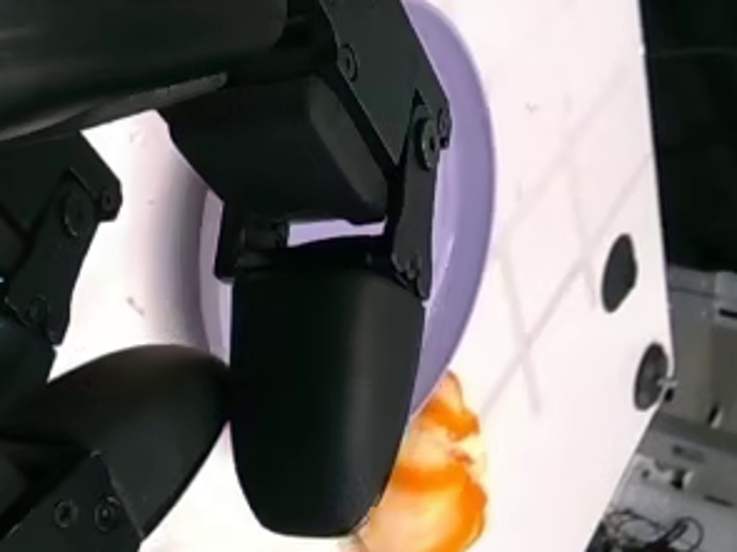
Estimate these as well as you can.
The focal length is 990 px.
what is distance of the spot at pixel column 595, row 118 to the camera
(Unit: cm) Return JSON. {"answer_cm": 64.2}
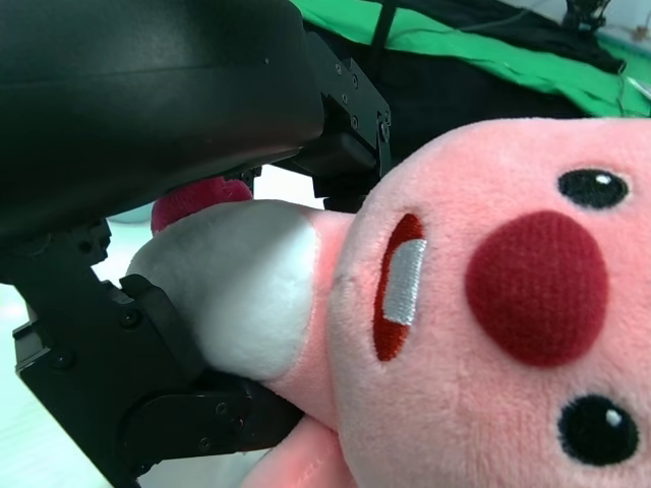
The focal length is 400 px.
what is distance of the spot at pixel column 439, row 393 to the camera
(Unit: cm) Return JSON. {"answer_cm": 6.6}
